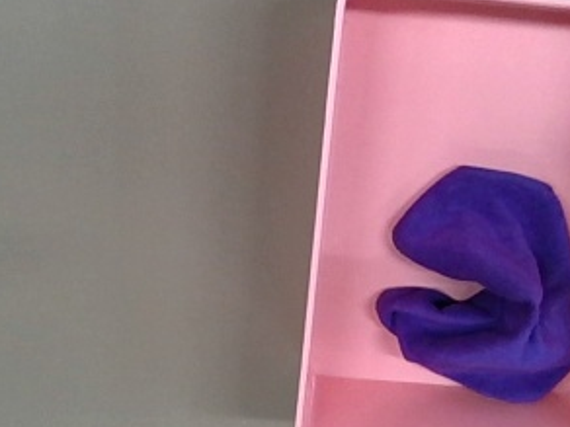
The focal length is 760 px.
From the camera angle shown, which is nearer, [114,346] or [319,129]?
[319,129]

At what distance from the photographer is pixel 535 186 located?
0.55 m

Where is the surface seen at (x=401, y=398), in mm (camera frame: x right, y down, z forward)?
(91, 145, 586)

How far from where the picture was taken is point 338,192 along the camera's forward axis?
21.94 inches

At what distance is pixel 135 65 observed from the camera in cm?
53.2

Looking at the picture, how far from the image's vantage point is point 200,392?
617 mm

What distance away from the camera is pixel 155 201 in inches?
22.20

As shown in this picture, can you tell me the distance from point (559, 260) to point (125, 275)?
0.33 metres

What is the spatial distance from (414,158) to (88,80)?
0.24m

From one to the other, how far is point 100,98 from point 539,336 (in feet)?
1.17

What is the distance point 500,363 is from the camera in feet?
1.74

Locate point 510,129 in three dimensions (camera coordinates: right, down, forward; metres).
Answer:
(0.162, -0.060, 0.540)

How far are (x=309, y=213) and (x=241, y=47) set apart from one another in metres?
0.13

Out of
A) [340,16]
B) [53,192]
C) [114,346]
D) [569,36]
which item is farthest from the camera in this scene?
[114,346]

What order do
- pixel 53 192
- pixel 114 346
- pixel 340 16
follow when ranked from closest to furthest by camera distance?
pixel 340 16, pixel 53 192, pixel 114 346

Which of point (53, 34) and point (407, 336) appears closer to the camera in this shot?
point (53, 34)

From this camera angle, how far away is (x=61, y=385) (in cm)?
61.8

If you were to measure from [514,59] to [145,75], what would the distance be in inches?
10.16

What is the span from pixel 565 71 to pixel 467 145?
0.277 ft

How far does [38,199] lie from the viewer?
565mm

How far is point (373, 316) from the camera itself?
23.24 inches

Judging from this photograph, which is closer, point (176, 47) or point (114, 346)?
point (176, 47)

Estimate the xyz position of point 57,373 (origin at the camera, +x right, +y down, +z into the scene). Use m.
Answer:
(-0.184, 0.130, 0.614)
